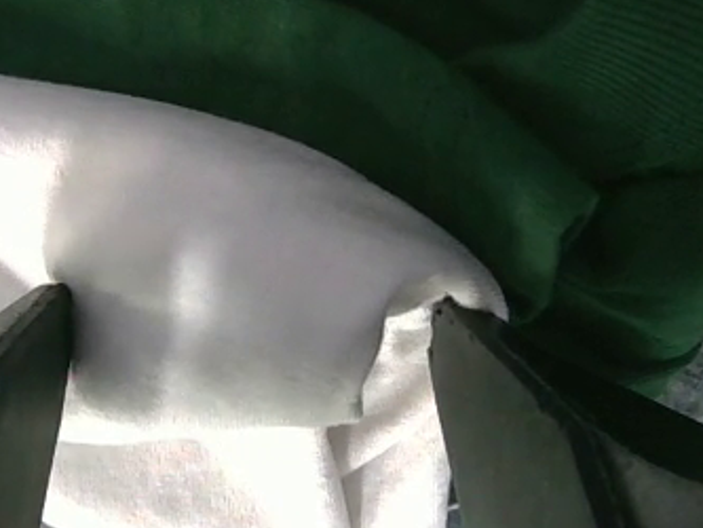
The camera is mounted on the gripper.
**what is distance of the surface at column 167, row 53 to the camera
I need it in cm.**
13.0

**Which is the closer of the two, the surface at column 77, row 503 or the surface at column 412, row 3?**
surface at column 412, row 3

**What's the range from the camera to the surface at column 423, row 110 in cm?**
11.6

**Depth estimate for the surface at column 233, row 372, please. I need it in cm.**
12.9

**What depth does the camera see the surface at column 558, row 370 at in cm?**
10.8

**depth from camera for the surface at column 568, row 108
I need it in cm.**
10.9

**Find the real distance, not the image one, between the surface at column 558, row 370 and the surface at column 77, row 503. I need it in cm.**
11.4

